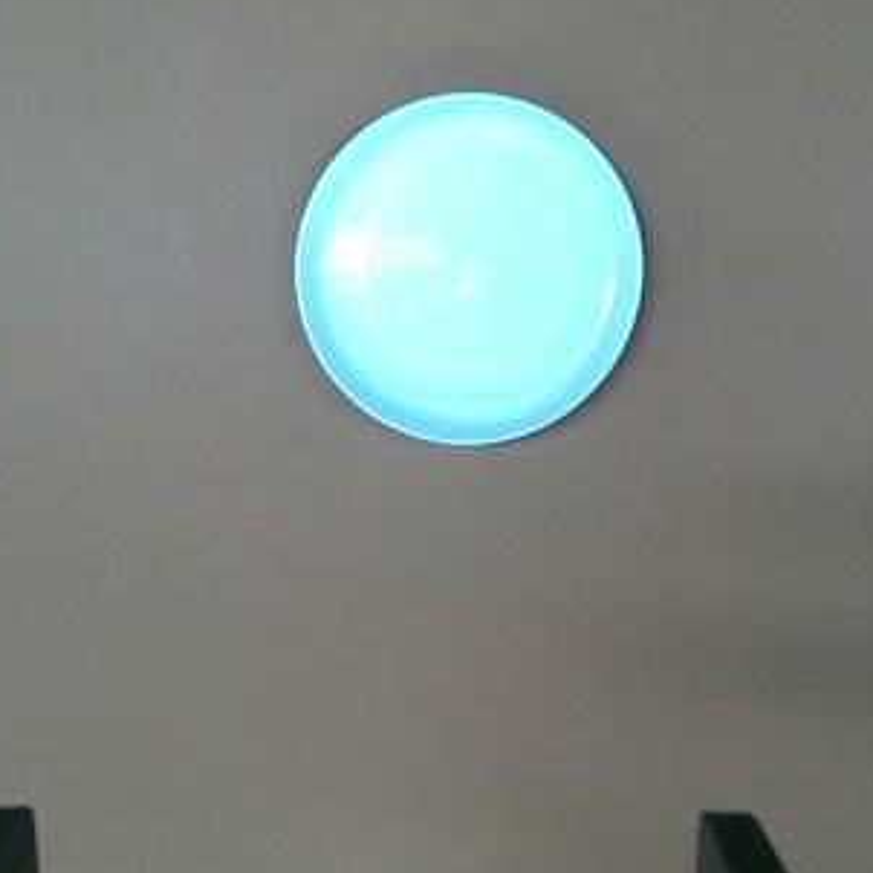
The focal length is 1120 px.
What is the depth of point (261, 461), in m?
0.638
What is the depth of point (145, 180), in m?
0.630
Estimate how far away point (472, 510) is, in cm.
62.9
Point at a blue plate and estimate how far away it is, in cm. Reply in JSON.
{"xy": [472, 267], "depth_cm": 61.0}
